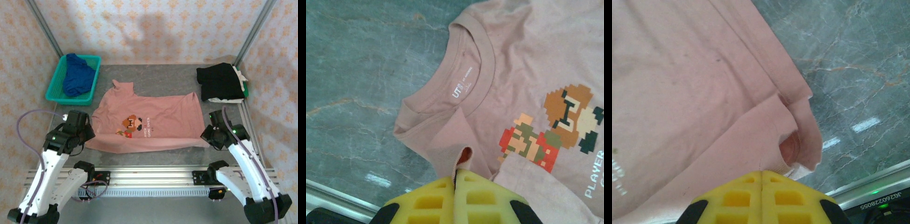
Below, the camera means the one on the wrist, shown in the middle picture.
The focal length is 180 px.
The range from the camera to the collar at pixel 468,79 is 28 centimeters.
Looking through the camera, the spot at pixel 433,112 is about 27 centimeters away.
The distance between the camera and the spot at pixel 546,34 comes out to 30 centimeters.
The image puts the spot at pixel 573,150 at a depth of 29 centimeters.
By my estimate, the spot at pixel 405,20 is 27 centimeters from the camera.
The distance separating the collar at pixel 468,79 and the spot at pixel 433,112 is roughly 7 centimeters.
